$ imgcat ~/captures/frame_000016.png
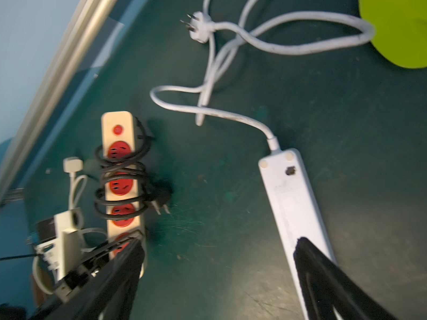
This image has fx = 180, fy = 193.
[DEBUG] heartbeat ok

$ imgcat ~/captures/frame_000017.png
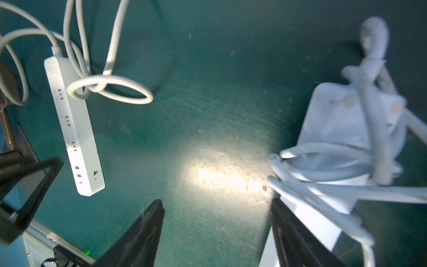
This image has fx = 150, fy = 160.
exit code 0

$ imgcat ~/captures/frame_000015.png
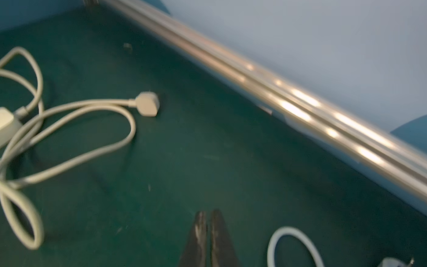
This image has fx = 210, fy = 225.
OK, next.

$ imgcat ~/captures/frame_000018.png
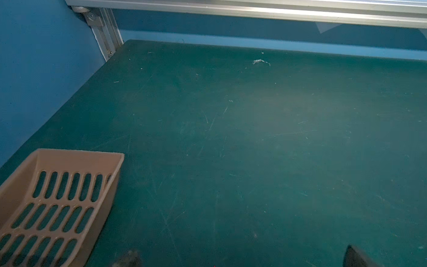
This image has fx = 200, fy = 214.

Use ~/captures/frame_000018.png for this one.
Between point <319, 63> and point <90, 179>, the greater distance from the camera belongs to point <319, 63>.
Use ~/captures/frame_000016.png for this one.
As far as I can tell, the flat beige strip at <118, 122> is 27.4 cm from the camera.
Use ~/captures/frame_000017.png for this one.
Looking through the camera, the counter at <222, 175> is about 19.6 cm away.
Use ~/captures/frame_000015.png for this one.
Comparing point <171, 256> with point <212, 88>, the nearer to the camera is point <171, 256>.
